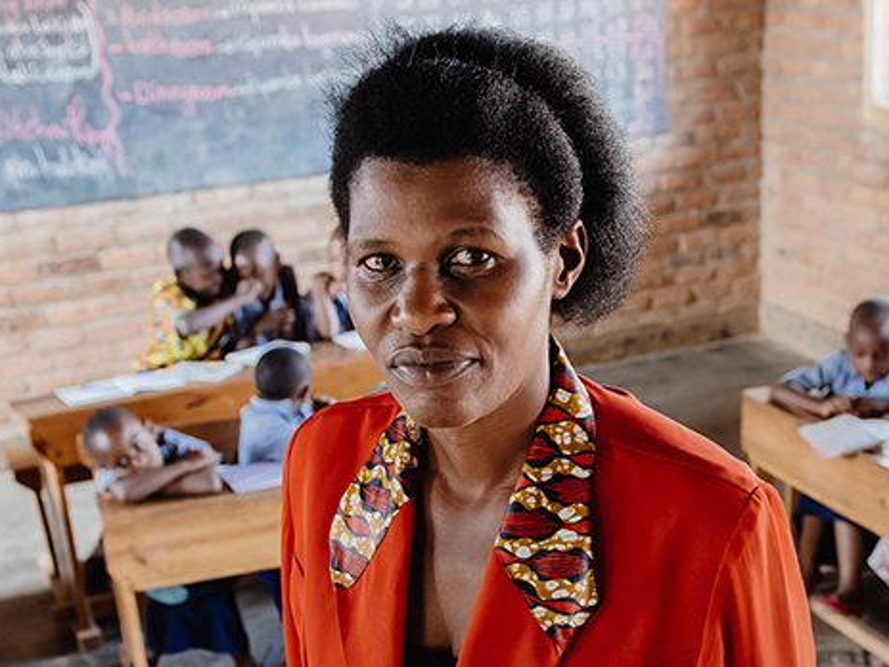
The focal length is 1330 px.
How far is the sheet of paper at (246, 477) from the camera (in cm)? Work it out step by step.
Endpoints: (219, 476), (283, 473)
Actual size ≈ 18.0 cm
Size in the image = √((283 − 219)² + (476 − 473)²) = 64 px
Depth = focal length × actual size ÷ size in the image = 1330 × 18.0 ÷ 64 = 374.1 cm
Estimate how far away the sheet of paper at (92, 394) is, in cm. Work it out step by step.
Endpoints: (54, 392), (130, 393)
Actual size ≈ 25.2 cm
Size in the image = √((130 − 54)² + (393 − 392)²) = 76 px
Depth = focal length × actual size ÷ size in the image = 1330 × 25.2 ÷ 76 = 441.0 cm
